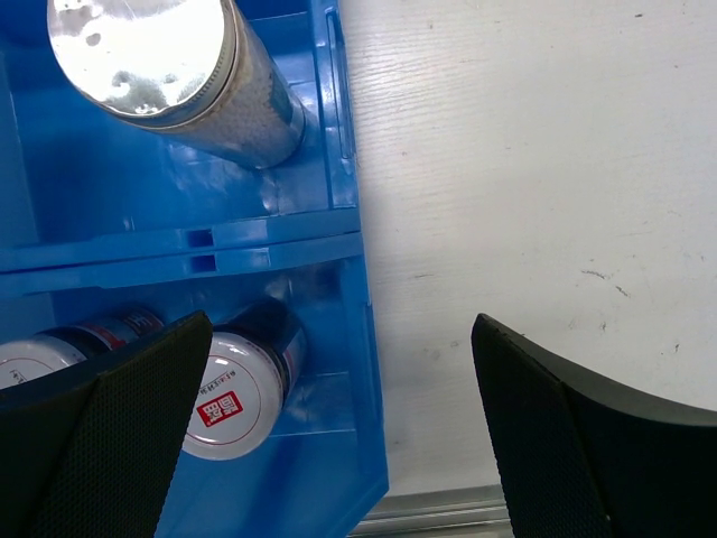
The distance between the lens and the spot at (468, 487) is 0.310 m.
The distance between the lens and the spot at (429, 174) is 0.283 m.
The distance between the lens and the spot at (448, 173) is 0.282 m.
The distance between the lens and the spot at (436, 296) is 0.293 m.
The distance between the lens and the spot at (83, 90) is 0.136 m.
